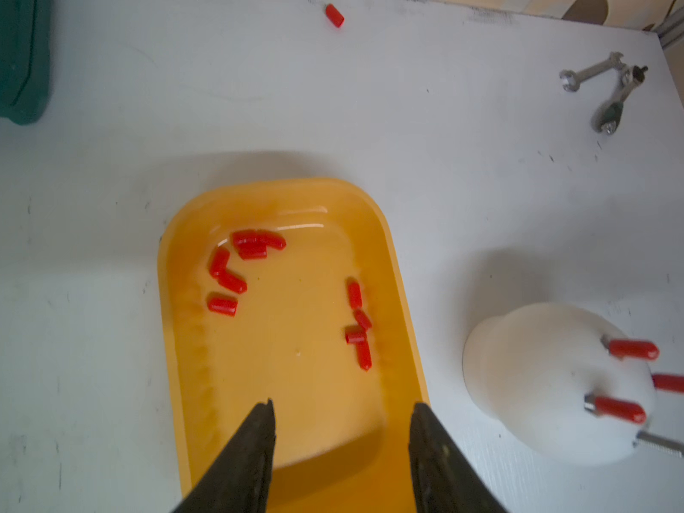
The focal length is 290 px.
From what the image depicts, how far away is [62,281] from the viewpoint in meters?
0.22

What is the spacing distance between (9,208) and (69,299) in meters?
0.08

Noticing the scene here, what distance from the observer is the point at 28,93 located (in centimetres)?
21.8

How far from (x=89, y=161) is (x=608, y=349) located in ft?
1.39

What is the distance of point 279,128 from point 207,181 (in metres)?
0.09

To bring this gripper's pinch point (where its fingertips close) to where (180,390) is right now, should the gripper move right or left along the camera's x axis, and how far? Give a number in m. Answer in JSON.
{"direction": "left", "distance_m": 0.100}

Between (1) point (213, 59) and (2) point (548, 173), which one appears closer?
(1) point (213, 59)

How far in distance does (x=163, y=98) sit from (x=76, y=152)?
0.08m

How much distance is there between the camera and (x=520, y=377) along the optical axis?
0.723ft

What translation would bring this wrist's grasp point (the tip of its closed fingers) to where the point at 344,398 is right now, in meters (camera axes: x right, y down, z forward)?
(0.002, 0.069, 0.161)

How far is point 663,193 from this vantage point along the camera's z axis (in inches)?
16.56

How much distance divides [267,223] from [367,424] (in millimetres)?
191

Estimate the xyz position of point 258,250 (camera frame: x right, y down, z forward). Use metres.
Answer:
(-0.073, -0.005, 0.252)

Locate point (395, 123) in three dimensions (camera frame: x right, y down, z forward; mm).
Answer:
(61, -142, 326)

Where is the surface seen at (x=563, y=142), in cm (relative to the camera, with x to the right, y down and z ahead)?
(30.2, -14.5, 38.8)

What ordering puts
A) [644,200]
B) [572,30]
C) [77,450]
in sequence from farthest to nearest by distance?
1. [572,30]
2. [644,200]
3. [77,450]

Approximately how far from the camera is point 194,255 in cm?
23.5

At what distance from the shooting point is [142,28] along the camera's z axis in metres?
0.27

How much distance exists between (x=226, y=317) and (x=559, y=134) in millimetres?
468

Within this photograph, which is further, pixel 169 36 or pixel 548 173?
pixel 548 173

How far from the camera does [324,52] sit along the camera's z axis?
1.047 ft

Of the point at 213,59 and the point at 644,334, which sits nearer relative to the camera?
the point at 213,59

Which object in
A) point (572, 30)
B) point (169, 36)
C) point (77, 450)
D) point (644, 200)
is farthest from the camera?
point (572, 30)

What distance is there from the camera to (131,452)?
215 millimetres

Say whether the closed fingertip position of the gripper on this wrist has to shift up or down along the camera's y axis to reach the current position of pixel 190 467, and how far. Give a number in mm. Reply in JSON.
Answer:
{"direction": "down", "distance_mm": 69}

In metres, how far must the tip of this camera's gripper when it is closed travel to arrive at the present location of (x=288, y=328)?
0.17

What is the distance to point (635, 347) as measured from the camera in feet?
0.62
